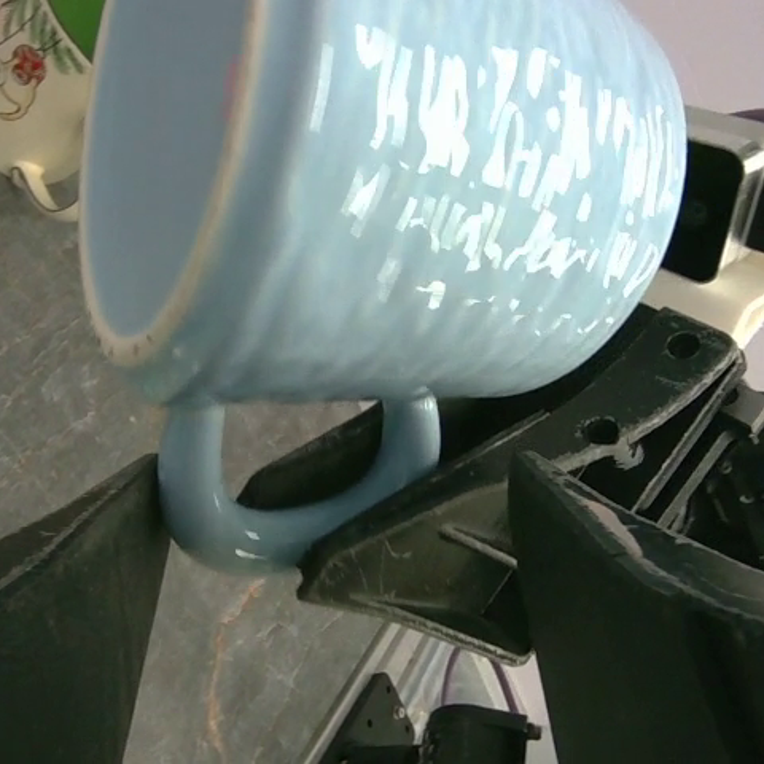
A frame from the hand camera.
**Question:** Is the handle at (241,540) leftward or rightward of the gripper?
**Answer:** left

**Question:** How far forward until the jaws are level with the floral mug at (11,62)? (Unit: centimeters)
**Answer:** ~29.3 centimeters

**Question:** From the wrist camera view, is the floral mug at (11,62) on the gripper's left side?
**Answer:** yes

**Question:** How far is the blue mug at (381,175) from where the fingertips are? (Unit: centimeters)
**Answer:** ~7.8 centimeters

